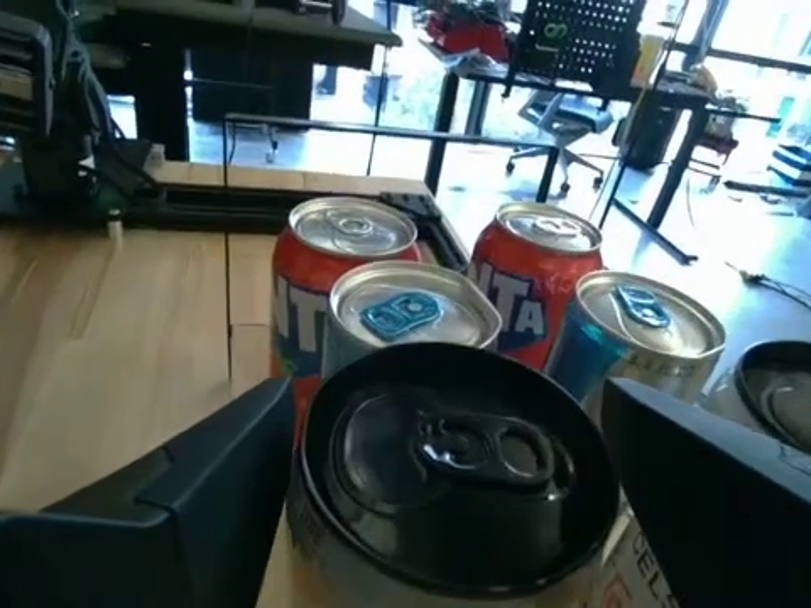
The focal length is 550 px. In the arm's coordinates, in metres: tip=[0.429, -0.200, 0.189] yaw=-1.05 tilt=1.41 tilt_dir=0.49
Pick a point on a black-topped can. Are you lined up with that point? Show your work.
Black-topped can: at (455, 495)
Spot straight below the gripper: (465, 402)
Error right in the image ≈ -0.004 m
Error up in the image ≈ -0.025 m
Image right, in the arm's axes = (cos(yaw), sin(yaw)) = (cos(-1.05), sin(-1.05)) = (0.498, -0.867)
Image up, in the arm's axes = (-sin(yaw), cos(yaw)) = (0.867, 0.498)
Move = error right * image right + error up * image up = -0.004 * (0.498, -0.867) + (-0.025) * (0.867, 0.498) = (-0.024, -0.009) m
Target = tip + move = (0.429, -0.200) + (-0.024, -0.009) = (0.405, -0.209) m
Distance to move = sqrt((-0.024)^2 + (-0.009)^2) = 0.026 m
Lined up (within 0.02 m)? 0.026 >= 0.02, so no
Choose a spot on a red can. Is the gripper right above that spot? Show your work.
Red can: at (538, 245)
Spot straight below the gripper: (465, 402)
Error right in the image ≈ 0.052 m
Error up in the image ≈ 0.148 m
Image right, in the arm's axes = (cos(yaw), sin(yaw)) = (cos(-1.05), sin(-1.05)) = (0.498, -0.867)
Image up, in the arm's axes = (-sin(yaw), cos(yaw)) = (0.867, 0.498)
Move = error right * image right + error up * image up = 0.052 * (0.498, -0.867) + 0.148 * (0.867, 0.498) = (0.154, 0.029) m
Target = tip + move = (0.429, -0.200) + (0.154, 0.029) = (0.583, -0.171) m
Distance to move = sqrt(0.154^2 + 0.029^2) = 0.157 m
Lined up (within 0.02 m)? 0.157 >= 0.02, so no
